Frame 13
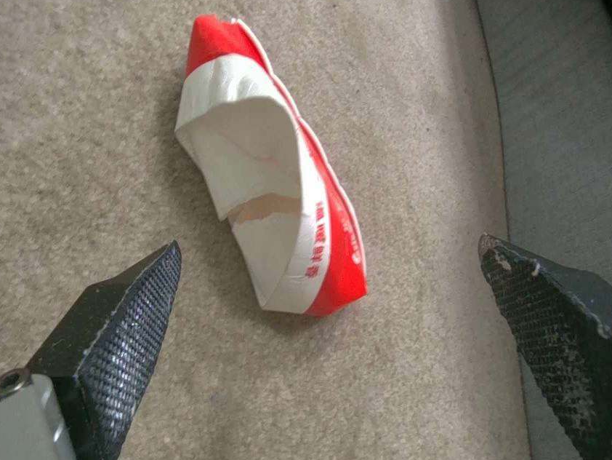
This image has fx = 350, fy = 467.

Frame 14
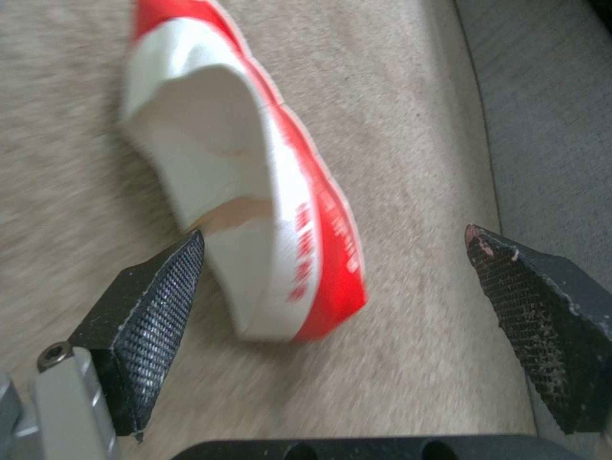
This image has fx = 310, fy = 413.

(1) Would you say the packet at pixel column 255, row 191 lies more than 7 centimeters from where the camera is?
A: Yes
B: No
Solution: A
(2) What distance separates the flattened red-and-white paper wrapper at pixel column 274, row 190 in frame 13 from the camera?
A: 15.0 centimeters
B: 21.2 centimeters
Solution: B
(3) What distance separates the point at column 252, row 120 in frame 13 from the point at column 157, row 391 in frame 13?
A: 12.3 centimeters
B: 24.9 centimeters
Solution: A
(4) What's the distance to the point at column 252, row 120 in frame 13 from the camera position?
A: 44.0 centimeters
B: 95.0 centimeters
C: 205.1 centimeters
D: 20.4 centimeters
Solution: D
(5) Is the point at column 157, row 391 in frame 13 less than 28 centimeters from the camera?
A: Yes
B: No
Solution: A
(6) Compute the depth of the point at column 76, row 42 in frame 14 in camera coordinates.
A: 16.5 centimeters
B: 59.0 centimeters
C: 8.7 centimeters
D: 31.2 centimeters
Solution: A
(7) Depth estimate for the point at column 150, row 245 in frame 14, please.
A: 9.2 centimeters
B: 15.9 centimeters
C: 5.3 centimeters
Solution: B
